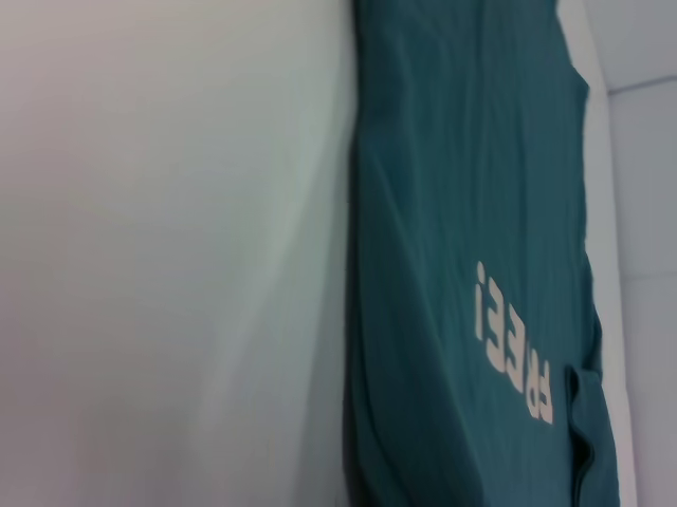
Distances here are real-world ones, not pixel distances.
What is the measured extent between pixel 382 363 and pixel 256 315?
0.07 metres

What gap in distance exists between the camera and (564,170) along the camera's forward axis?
0.68 metres

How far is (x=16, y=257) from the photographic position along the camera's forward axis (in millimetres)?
124

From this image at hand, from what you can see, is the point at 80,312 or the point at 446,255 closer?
the point at 80,312

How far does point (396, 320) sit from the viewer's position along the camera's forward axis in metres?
0.24

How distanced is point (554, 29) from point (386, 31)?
512 millimetres

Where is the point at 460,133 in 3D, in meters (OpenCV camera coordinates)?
(0.075, -0.073, 0.379)

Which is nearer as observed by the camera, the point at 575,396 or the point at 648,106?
the point at 575,396

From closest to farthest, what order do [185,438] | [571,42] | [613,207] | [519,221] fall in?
[185,438] → [519,221] → [571,42] → [613,207]

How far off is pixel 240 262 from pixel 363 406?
0.275 feet

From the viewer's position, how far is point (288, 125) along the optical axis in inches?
8.49

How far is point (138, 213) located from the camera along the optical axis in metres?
0.15

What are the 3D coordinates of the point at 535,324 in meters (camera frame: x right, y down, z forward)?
(0.150, 0.049, 0.477)

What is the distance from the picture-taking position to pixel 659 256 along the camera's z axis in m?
1.01

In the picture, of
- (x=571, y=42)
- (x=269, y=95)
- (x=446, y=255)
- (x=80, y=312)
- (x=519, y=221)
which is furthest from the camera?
(x=571, y=42)

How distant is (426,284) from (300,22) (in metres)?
0.13

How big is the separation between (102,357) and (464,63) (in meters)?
0.33

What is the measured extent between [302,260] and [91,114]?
8.8 cm

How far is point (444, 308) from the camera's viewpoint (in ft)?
1.02

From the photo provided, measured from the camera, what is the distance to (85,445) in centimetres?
13.3

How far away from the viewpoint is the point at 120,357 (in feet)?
0.47

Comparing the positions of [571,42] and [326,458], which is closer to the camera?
[326,458]

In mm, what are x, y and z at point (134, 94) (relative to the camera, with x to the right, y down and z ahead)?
(-47, -40, 156)
